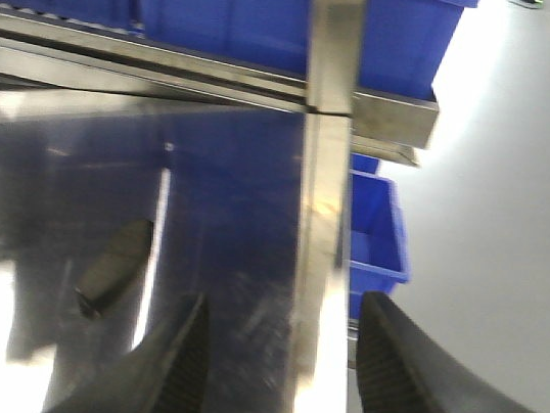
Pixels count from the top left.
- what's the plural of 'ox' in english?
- The plural of 'ox' is 'oxen'.
- How far is it from the rack post @ <337, 37> over to the point at <60, 301>? A rough figure will do.
- 17 inches
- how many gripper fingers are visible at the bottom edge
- Two gripper fingers are visible.
- The rack post @ <337, 37> is how far from the camera? A rough figure will do.
- 25 inches
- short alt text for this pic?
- Gripper over a dark object by metal shelving
- Compute the depth of the point at <60, 301> in camera coordinates. A rough figure will do.
- 16 inches
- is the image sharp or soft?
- It's fairly soft and blurry, with little fine detail.
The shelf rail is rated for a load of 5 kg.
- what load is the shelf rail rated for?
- The shelf rail is rated for 5 kg.
